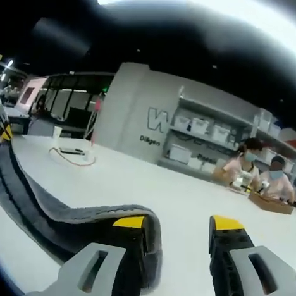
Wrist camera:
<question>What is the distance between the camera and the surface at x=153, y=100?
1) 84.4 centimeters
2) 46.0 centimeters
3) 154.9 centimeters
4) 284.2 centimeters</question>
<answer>4) 284.2 centimeters</answer>
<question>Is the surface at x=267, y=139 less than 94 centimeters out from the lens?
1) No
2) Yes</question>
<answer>1) No</answer>
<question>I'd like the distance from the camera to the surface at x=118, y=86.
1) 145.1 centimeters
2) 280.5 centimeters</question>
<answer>2) 280.5 centimeters</answer>
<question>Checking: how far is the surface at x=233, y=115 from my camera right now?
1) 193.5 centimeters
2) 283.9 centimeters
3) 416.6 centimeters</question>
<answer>1) 193.5 centimeters</answer>
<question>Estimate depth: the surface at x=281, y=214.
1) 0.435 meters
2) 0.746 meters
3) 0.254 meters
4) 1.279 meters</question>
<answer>1) 0.435 meters</answer>
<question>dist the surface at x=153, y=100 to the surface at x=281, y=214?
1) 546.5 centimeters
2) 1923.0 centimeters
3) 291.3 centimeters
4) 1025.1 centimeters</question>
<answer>3) 291.3 centimeters</answer>
